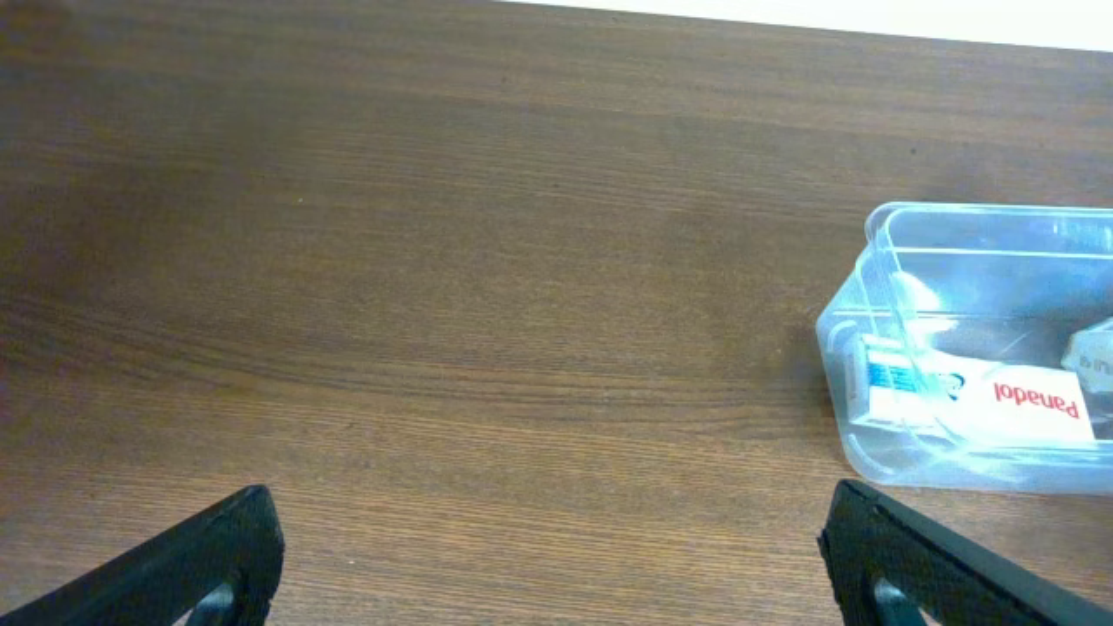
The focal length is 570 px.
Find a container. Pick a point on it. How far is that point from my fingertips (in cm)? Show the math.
Where the fingertips would meet: pixel (553, 514), depth ~ 9.5 cm
Container: pixel (971, 294), depth ~ 36.1 cm
Forward = object depth - fingertip depth = 36.1 - 9.5 = 26.6 cm
Right of the fingertips ~ 26.7 cm
Down from the fingertips ~ -4.6 cm
Distance = sqrt(forward**2 + right**2 + down**2) = sqrt(26.6**2 + 26.7**2 + (-4.6)**2) = 38.0 cm
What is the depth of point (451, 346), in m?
0.352
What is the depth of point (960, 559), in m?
0.067
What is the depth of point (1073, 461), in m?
0.260
